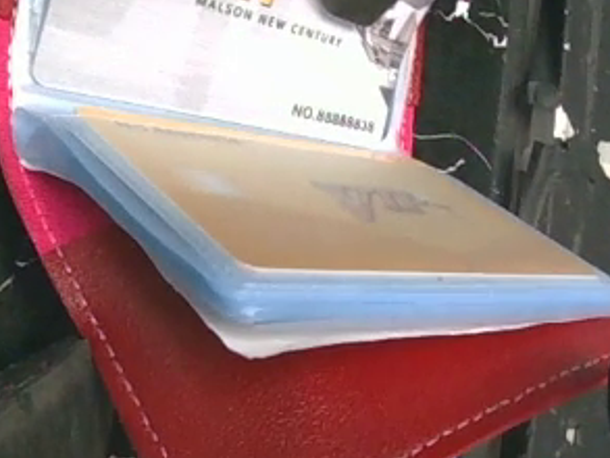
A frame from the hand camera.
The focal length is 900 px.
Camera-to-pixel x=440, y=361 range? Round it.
14 cm

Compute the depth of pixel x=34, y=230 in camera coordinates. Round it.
15 cm

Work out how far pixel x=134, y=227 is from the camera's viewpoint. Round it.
12 cm

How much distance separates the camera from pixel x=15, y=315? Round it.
16 cm

